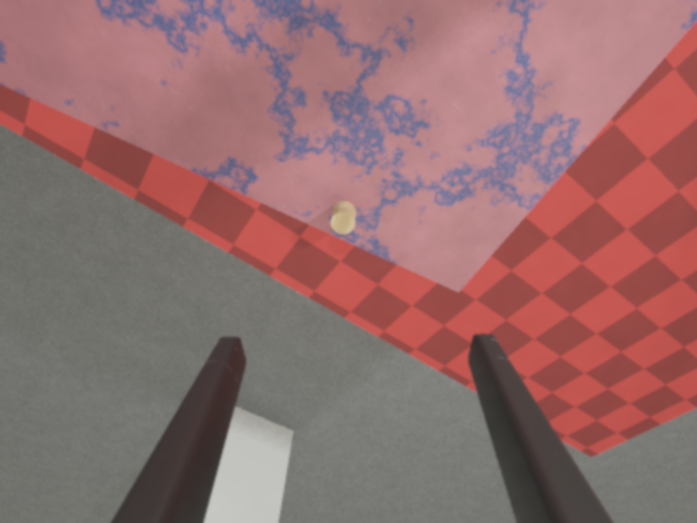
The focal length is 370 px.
camera depth of the cylinder at column 343, row 217 - 366 millimetres.
camera depth of the surface at column 377, row 159 - 359 millimetres.
camera depth of the surface at column 497, row 50 - 304 millimetres.
camera depth of the surface at column 134, row 17 - 300 millimetres.
camera depth of the surface at column 393, row 50 - 307 millimetres.
camera depth of the surface at column 66, row 480 - 2164 millimetres.
closest between the surface at column 392, row 276 and the surface at column 114, row 446 - The surface at column 392, row 276.
the cylinder at column 343, row 217 distance from the surface at column 497, row 50 - 194 millimetres.
